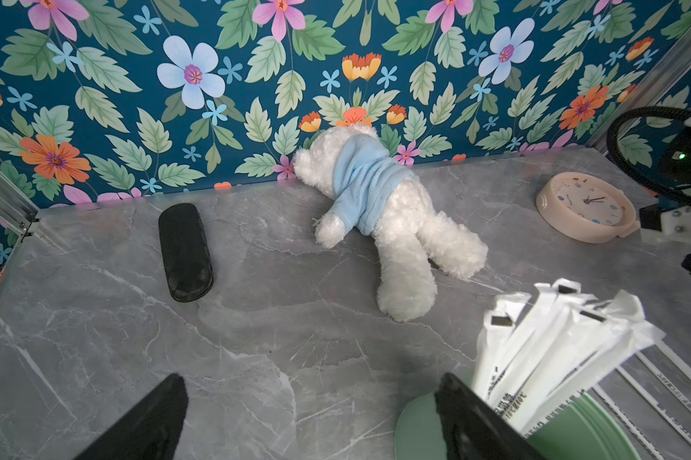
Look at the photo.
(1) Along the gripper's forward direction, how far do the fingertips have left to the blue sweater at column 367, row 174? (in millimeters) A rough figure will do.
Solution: 310 mm.
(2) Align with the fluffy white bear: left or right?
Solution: Right.
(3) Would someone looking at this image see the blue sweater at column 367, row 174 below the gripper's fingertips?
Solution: No.
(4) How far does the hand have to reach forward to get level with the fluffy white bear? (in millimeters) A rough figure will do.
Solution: 265 mm.
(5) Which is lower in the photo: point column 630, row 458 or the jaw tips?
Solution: Point column 630, row 458.
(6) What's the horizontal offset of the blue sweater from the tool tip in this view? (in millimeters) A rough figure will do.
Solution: Right by 72 mm.
